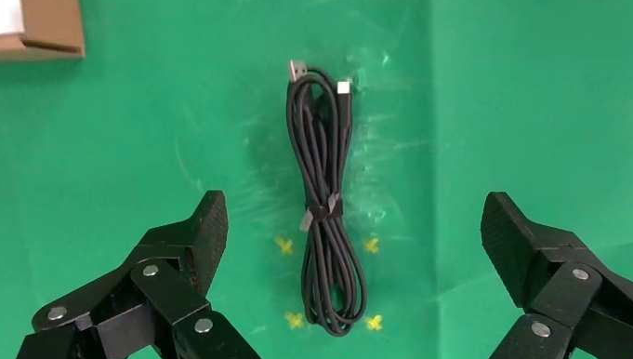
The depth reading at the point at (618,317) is 98 mm.
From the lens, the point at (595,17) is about 238 mm away.
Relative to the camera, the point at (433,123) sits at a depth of 265 mm.
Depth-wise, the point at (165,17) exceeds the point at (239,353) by 204 mm.
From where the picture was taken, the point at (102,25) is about 293 mm away.
